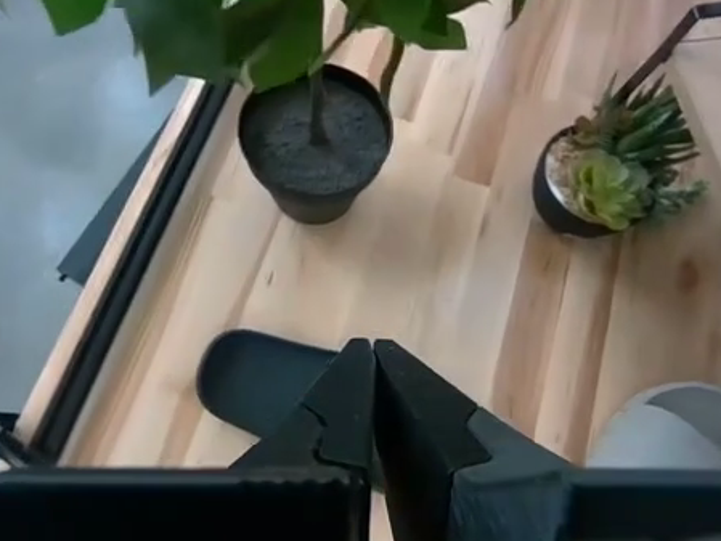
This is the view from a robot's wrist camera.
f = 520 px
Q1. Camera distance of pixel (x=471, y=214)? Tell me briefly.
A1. Close to 49.7 cm.

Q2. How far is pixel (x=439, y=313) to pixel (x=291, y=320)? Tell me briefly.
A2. Around 13.0 cm.

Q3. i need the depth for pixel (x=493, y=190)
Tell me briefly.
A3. About 50.7 cm from the camera.

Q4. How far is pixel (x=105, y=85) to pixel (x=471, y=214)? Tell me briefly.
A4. roughly 166.2 cm

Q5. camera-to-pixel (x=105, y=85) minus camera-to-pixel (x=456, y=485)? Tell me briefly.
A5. Roughly 165.9 cm farther from the camera.

